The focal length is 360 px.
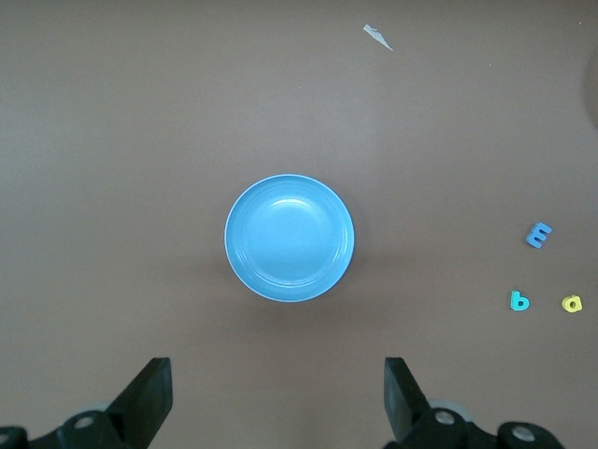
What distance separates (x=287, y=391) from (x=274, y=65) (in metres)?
0.525

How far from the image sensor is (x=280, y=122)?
552 millimetres

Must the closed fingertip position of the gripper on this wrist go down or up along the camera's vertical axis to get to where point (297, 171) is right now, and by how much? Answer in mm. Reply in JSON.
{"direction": "up", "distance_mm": 150}

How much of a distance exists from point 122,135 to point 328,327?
44.7 cm

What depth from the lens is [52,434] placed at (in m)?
0.106

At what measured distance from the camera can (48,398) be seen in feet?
2.044

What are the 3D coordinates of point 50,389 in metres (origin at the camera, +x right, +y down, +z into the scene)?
(-0.434, 0.278, 0.621)

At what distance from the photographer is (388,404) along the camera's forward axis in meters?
0.144

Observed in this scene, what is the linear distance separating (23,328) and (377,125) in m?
0.674

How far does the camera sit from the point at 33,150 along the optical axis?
0.567 metres

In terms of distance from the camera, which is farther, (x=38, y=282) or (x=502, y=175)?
(x=38, y=282)

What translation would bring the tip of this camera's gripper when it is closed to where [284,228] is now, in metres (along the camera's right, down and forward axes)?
(-0.017, -0.062, 0.404)

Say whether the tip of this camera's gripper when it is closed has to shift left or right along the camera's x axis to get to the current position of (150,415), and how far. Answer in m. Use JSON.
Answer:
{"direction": "left", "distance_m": 0.044}

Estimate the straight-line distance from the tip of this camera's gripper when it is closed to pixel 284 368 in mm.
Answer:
474

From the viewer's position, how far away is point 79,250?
587 mm

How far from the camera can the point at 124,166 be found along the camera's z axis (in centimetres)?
56.7

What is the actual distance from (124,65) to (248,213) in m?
0.293

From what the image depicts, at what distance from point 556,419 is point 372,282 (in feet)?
1.295

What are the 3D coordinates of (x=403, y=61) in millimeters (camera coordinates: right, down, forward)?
(151, -249, 536)

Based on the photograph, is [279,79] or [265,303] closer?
[279,79]

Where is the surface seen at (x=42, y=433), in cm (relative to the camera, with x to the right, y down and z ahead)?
(-45.5, 35.9, 63.2)

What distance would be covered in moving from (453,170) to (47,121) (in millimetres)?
637

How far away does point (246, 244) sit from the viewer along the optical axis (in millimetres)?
570

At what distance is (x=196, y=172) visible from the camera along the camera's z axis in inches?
22.28
